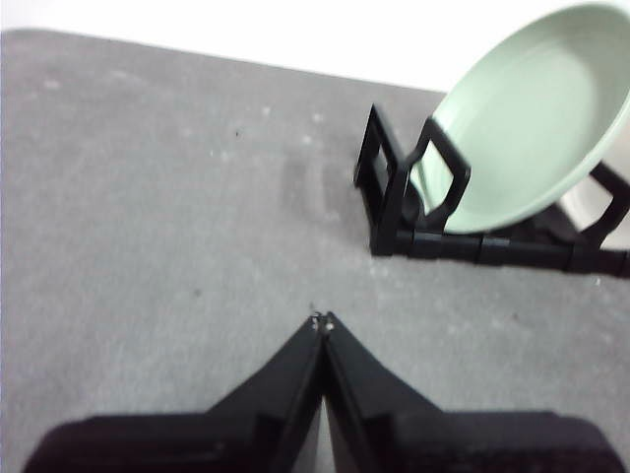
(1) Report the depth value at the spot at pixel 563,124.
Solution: 328 mm
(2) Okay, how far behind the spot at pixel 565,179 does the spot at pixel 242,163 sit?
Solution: 155 mm
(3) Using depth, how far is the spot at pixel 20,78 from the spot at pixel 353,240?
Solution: 431 mm
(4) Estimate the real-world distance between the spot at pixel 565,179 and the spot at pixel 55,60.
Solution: 593 mm
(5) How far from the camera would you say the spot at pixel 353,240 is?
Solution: 359 mm
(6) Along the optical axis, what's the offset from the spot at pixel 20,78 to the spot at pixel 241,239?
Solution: -167 mm
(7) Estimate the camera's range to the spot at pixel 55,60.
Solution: 563 mm
